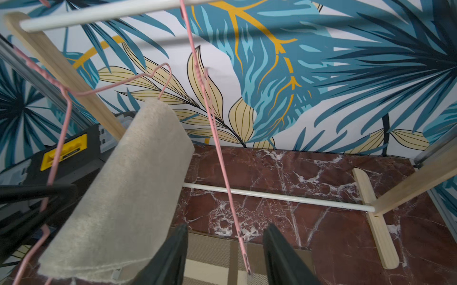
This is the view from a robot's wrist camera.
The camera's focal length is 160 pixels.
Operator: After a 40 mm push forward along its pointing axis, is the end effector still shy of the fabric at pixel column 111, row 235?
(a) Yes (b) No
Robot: a
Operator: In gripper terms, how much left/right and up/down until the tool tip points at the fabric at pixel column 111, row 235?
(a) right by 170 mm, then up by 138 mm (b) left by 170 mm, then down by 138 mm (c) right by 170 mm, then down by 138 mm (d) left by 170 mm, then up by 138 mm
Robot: b
